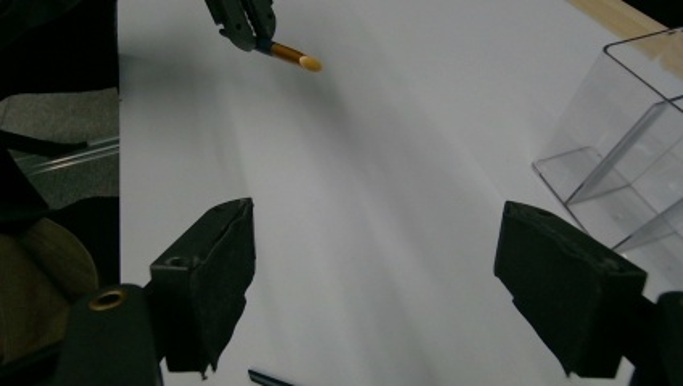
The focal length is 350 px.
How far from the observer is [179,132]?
31.1cm

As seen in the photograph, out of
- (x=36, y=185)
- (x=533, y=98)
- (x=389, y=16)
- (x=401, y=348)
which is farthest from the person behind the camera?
(x=36, y=185)

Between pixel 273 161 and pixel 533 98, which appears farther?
pixel 533 98

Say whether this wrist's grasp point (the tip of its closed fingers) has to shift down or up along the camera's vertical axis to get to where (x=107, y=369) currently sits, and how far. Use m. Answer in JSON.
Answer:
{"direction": "down", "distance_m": 0.016}

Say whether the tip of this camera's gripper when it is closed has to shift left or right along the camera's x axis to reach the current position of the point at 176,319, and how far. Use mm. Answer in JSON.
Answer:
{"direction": "left", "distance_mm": 40}

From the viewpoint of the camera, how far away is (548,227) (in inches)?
3.21

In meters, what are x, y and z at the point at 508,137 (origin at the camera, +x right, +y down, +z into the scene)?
(0.139, -0.047, 0.289)

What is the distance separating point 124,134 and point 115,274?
13.6 centimetres

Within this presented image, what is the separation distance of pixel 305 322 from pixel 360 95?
0.21 metres

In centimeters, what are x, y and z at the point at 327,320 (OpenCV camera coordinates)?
(-0.8, 7.8, 21.4)

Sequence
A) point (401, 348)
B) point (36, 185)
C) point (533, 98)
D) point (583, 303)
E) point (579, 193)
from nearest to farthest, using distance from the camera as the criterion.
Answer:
point (583, 303) < point (401, 348) < point (579, 193) < point (533, 98) < point (36, 185)

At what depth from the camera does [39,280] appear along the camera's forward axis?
0.994 feet

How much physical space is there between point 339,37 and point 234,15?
21.9 cm

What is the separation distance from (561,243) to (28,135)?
144.8 centimetres

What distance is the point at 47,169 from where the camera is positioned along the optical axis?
1034mm

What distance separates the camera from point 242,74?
0.35 m

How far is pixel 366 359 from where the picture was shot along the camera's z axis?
201mm

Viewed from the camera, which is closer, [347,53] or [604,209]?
[604,209]

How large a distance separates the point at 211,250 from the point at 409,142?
0.24m

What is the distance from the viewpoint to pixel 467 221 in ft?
0.81

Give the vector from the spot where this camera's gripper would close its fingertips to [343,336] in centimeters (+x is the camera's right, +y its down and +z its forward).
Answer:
(-0.7, 7.7, 9.7)

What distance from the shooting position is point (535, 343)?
201mm

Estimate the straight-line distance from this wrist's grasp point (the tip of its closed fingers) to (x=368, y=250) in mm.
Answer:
131

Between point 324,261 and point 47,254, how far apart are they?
0.29 meters

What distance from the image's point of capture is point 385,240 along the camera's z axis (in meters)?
0.24

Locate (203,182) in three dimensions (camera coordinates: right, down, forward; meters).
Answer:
(-0.109, -0.009, 0.279)

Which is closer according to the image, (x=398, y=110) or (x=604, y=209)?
(x=604, y=209)
